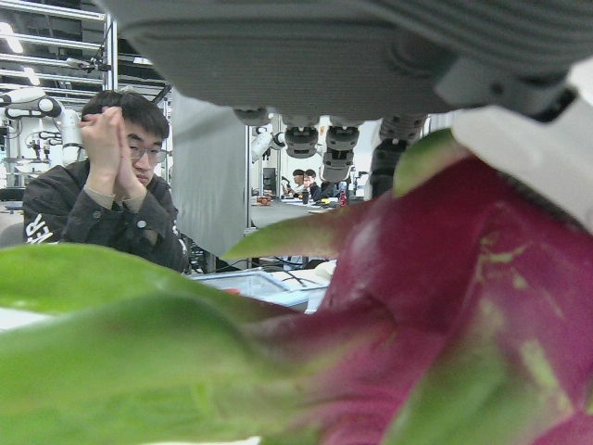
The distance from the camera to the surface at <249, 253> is 6 inches.
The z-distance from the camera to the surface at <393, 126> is 7 inches.
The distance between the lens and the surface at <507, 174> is 4 inches.
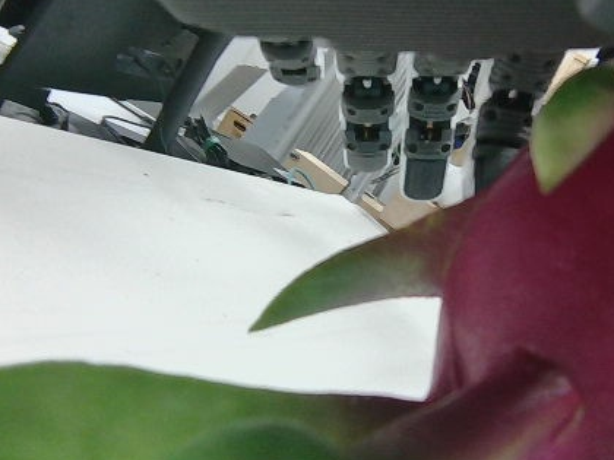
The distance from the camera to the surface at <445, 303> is 4 inches.
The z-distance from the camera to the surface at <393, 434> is 4 inches.
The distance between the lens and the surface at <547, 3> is 3 inches.
